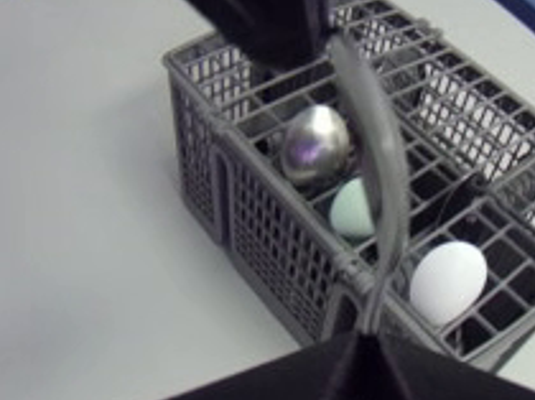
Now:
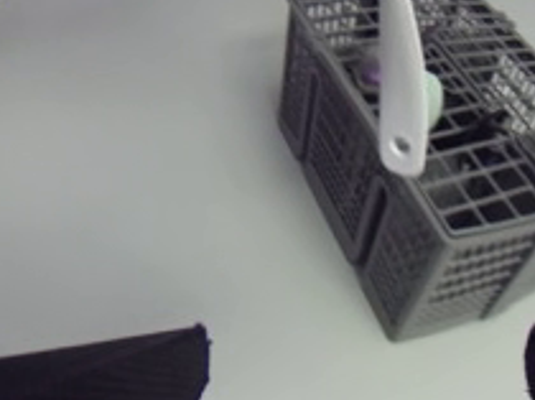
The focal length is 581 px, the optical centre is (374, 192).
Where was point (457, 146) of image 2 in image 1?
[429, 228]
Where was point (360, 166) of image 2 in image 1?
[309, 267]
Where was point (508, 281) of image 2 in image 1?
[507, 348]
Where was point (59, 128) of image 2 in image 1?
out of view
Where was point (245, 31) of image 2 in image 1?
[118, 89]
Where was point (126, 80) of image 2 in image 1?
out of view
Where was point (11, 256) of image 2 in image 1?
out of view
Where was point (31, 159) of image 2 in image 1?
out of view
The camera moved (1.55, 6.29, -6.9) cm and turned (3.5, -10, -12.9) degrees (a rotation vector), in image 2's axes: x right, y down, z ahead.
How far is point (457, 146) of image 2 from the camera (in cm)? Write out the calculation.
Same point in image 1: (429, 228)
Lens distortion: small
Without the rotation = (429, 228) rotated by (-3.5, 10, 12.9) degrees = (520, 289)
Disparity in y = 289 - 146 = 143 px
Pixels from centre = 289 - 192 = 97 px
Depth = (focal length × move down - pixels from centre × move ahead) / disparity = (581 × 6.29 - 97 × (-6.9)) / 143 = (3654.49 - (-669.3)) / 143 = 4323.79 / 143 = 30.2 cm
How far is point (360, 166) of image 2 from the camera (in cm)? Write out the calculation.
Same point in image 1: (309, 267)
Lens distortion: small
Without the rotation = (309, 267) rotated by (-3.5, 10, 12.9) degrees = (391, 297)
Disparity in y = 297 - 166 = 131 px
Pixels from centre = 297 - 192 = 105 px
Depth = (focal length × move down - pixels from centre × move ahead) / disparity = (581 × 6.29 - 105 × (-6.9)) / 131 = (3654.49 - (-724.5)) / 131 = 4378.99 / 131 = 33.4 cm
